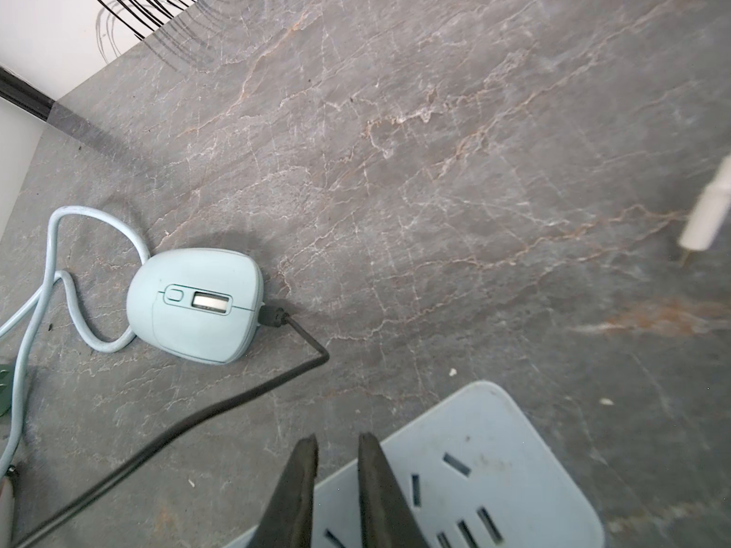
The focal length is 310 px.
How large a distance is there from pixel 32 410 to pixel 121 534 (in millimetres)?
171

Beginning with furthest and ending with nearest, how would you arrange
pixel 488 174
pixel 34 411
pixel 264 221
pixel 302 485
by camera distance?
pixel 34 411, pixel 264 221, pixel 488 174, pixel 302 485

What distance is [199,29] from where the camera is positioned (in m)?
0.31

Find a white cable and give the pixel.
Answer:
(714, 207)

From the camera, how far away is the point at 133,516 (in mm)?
173

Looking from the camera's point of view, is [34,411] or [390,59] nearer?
[390,59]

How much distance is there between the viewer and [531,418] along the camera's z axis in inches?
4.49

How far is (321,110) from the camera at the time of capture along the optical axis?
0.20 m

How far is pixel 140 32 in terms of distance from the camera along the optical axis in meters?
0.39

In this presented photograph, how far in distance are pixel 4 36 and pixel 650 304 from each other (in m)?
0.76

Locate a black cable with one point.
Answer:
(193, 419)

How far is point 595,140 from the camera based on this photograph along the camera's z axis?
130 mm

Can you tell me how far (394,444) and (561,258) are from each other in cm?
8.7

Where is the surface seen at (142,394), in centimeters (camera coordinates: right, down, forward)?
(-14.9, 7.5, 19.7)

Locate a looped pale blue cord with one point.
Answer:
(52, 266)

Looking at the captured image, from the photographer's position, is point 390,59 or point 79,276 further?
point 79,276

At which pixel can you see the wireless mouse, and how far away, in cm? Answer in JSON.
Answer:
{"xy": [196, 305], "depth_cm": 15.4}

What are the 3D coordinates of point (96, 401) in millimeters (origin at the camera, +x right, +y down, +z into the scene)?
(-200, 88, 216)

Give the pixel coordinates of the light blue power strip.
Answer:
[504,454]

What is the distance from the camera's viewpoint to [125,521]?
175 mm

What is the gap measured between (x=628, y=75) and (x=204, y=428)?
0.816ft

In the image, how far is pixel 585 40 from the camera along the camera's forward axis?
14.2cm
